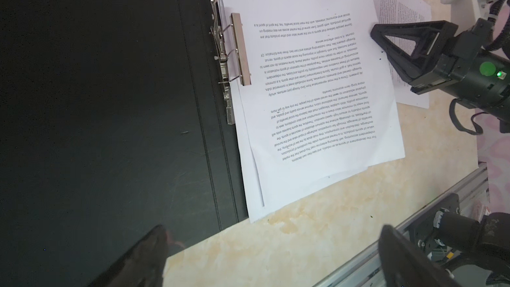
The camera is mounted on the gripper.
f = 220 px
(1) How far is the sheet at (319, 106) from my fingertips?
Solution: 9.0 inches
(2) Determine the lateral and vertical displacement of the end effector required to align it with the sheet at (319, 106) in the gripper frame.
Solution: right: 2.7 inches, down: 1.6 inches
